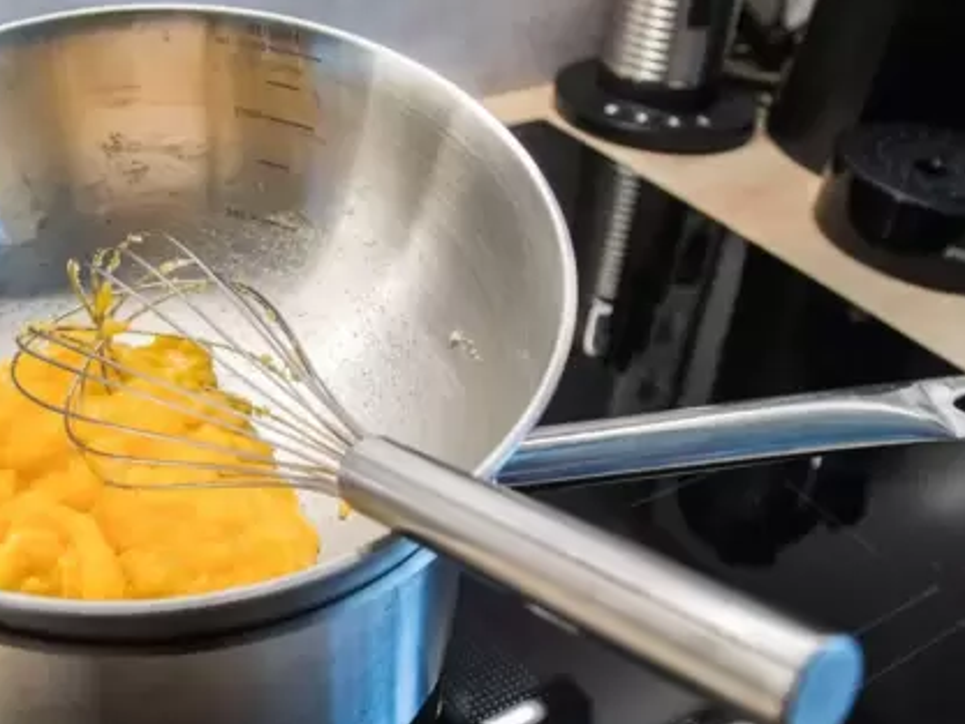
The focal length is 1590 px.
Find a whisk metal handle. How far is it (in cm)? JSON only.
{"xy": [616, 590], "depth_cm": 37.9}
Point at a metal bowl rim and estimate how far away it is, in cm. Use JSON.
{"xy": [126, 607], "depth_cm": 41.0}
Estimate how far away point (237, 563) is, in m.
0.545
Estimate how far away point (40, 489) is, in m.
0.583
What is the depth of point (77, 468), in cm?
58.6
